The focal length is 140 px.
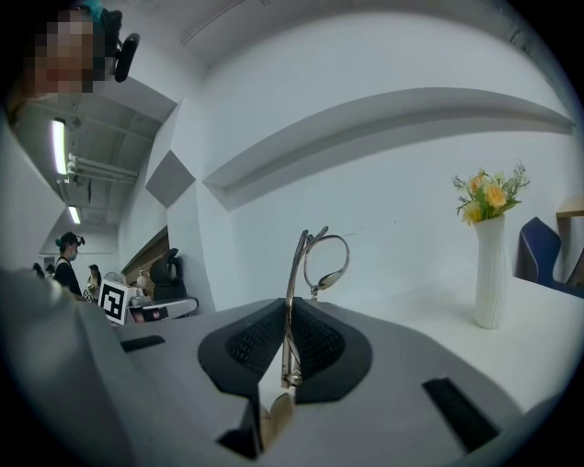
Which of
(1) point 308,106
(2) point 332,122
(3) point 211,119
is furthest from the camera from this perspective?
(3) point 211,119

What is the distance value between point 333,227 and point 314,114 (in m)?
0.445

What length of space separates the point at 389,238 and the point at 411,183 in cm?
24.4

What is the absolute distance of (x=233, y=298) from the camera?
63.1cm

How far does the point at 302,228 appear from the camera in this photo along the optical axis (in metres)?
0.598

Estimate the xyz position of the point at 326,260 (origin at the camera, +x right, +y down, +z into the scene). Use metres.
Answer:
(0.140, 0.112, 0.558)

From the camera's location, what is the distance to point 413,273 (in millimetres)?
427

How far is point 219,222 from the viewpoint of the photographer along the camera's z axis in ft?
2.278

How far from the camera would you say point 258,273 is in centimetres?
67.7

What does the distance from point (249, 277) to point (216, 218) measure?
36.0cm

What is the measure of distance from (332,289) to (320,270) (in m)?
0.092

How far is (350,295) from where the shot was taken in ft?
1.691

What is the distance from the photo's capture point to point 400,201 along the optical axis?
1.481 ft

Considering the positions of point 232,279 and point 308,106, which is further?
point 232,279

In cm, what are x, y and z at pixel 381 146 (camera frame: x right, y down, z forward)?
(38.1, -37.0, 47.2)

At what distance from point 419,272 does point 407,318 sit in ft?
0.655

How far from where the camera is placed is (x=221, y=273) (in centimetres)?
61.6

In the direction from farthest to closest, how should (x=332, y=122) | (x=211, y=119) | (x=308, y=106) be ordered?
(x=211, y=119) > (x=332, y=122) > (x=308, y=106)

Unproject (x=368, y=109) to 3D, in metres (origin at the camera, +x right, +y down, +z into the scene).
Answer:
(0.307, -0.497, 0.401)

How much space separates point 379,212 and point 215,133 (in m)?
0.906

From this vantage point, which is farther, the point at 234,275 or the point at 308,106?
the point at 234,275

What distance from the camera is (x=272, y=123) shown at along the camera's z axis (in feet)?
1.552

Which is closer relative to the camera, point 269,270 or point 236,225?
point 269,270
